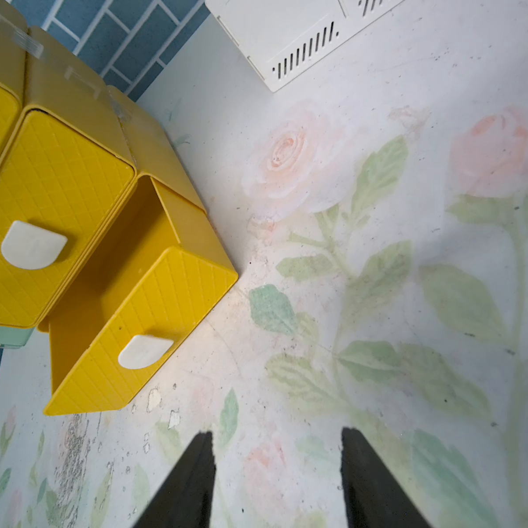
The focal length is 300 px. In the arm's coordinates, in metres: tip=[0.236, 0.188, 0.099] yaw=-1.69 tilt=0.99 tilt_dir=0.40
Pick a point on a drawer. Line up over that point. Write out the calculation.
Drawer: at (157, 273)
Where the gripper would land: (370, 421)
Error right in the image ≈ -0.112 m
Error up in the image ≈ 0.084 m
Image right, in the arm's axes = (cos(yaw), sin(yaw)) = (cos(-1.69), sin(-1.69)) = (-0.119, -0.993)
Image up, in the arm's axes = (-sin(yaw), cos(yaw)) = (0.993, -0.119)
Move = error right × image right + error up × image up = -0.112 × (-0.119, -0.993) + 0.084 × (0.993, -0.119) = (0.097, 0.101) m
New position = tip + move = (0.236, 0.188) + (0.097, 0.101) = (0.333, 0.289) m
Distance to move = √(0.097² + 0.101²) = 0.140 m
Lined up to begin with (within 0.02 m)? 0.140 ≥ 0.02, so no
